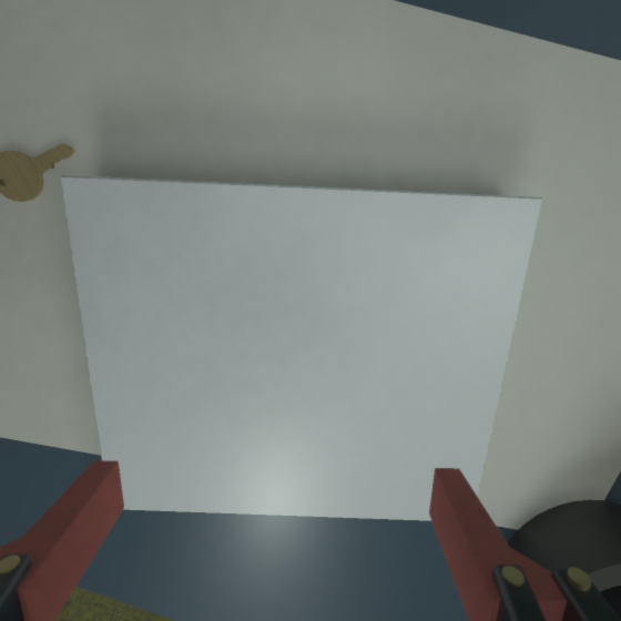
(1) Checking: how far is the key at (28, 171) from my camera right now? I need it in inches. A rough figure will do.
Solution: 8 in.
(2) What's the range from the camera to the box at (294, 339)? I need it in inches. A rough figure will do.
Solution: 8 in.
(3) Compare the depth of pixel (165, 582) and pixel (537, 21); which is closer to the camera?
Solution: Pixel (537, 21).
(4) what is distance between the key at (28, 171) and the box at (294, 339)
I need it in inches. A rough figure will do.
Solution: 7 in.
